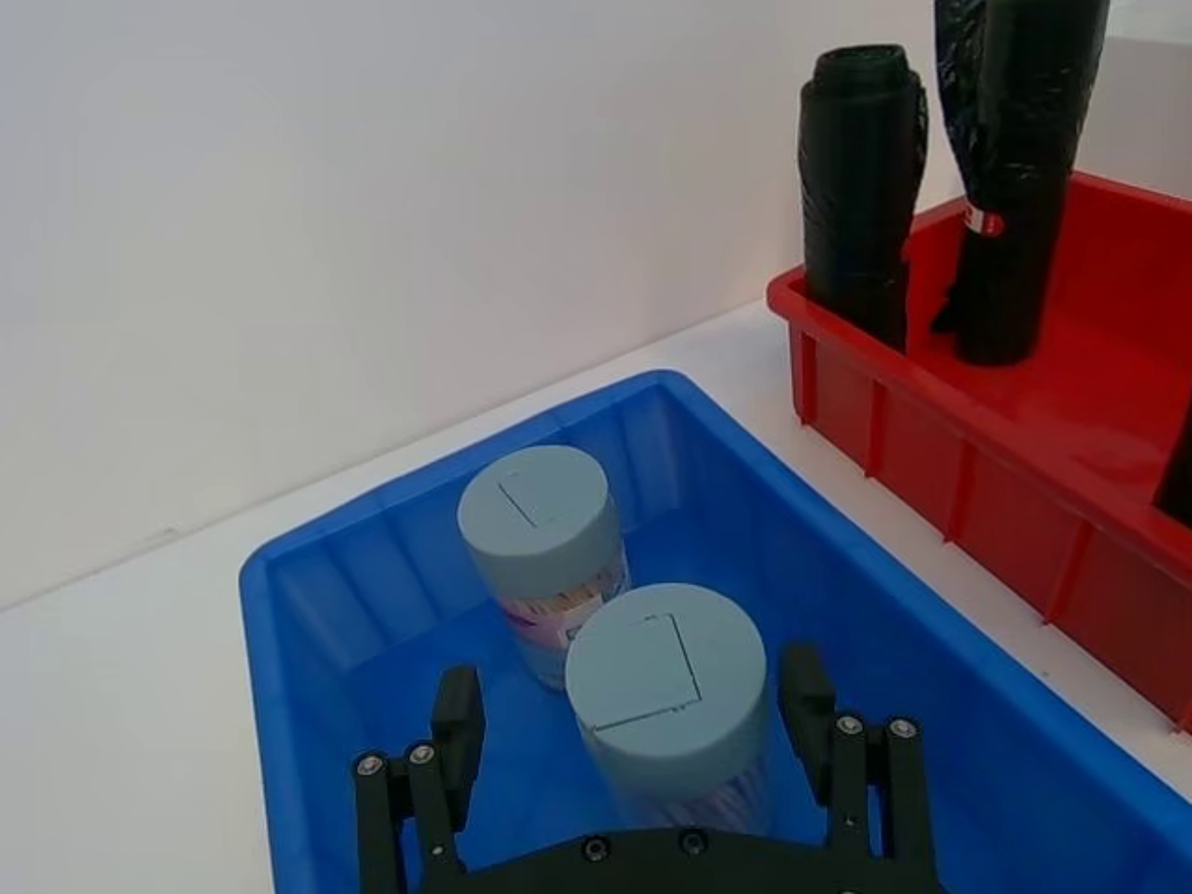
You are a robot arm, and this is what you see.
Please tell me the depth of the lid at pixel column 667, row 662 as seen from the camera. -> approx. 175 millimeters
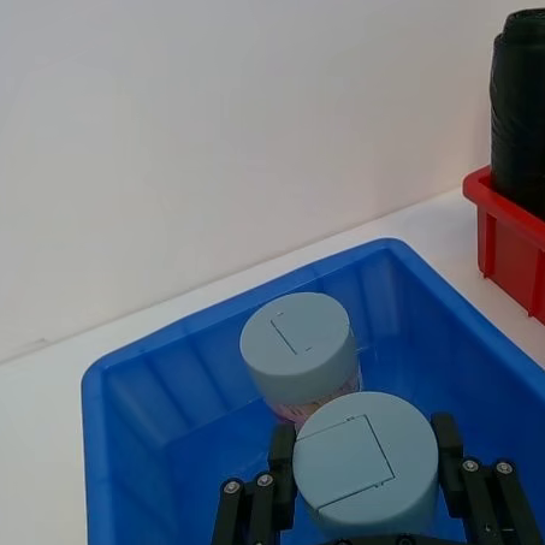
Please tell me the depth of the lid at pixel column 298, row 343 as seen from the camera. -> approx. 189 millimeters
